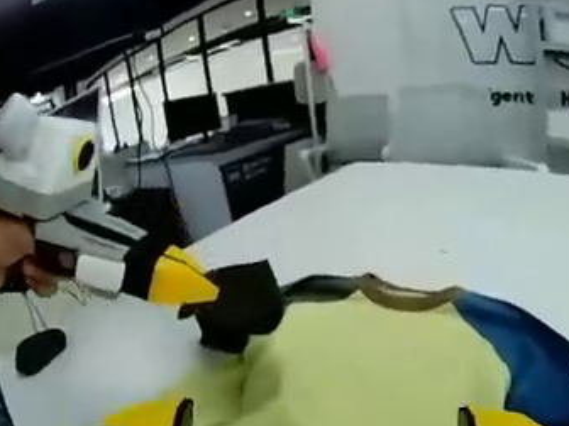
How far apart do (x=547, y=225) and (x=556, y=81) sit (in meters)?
2.174

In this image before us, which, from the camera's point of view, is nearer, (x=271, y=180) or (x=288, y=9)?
(x=271, y=180)

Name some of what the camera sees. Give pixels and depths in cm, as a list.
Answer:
- black sleeve (248, 311): 24.3 cm

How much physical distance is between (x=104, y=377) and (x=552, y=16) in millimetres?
2388

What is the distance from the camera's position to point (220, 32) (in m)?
4.123

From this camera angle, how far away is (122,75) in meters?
5.654

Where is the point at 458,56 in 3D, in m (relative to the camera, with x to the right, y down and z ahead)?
(1.258, -1.202, 2.269)

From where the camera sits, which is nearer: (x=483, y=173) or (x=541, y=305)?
(x=541, y=305)

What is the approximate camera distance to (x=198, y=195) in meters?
2.426

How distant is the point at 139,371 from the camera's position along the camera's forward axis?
0.376 meters

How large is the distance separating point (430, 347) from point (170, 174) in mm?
2451

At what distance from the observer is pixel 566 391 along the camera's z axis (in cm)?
20.8

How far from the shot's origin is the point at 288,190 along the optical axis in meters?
2.599

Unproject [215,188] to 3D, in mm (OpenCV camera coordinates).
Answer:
(-450, -164, 2325)

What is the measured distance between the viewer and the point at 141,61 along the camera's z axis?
5259mm

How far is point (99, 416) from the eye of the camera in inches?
12.05

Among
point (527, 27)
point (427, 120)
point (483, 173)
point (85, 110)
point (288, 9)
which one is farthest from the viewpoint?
point (288, 9)

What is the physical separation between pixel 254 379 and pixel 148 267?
17.9 centimetres
